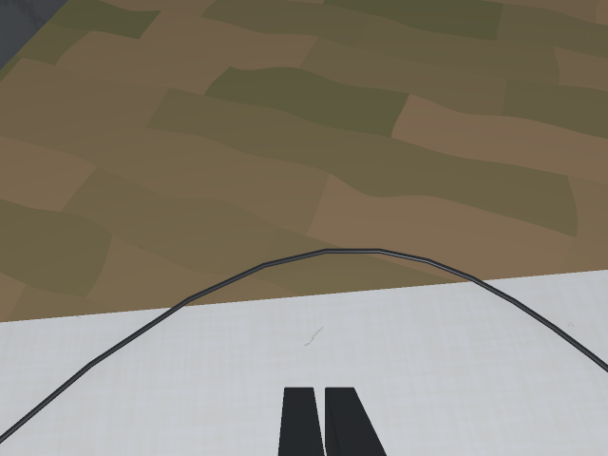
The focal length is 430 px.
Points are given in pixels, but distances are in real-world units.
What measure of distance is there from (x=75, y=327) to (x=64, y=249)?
56 mm

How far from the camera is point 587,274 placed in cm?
25.9

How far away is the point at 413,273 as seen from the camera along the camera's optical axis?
0.857ft

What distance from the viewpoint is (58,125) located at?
32.5 centimetres

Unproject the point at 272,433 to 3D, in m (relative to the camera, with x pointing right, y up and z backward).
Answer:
(-0.016, -0.104, -0.217)

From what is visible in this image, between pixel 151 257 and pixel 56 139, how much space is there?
0.448 ft

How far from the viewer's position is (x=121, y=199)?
290mm

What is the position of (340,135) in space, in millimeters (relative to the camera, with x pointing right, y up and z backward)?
(26, 67, -315)

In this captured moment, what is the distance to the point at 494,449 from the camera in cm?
21.4

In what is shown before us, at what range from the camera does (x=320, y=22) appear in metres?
0.380

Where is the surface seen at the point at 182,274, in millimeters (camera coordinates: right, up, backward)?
(-75, -28, -262)

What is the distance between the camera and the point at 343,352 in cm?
23.7

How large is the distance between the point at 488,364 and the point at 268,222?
0.489ft

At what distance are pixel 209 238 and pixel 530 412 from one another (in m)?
0.200

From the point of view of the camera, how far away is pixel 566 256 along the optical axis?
0.266 metres

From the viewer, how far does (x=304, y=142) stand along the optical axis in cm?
31.3

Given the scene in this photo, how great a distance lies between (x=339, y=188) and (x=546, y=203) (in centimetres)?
13.1
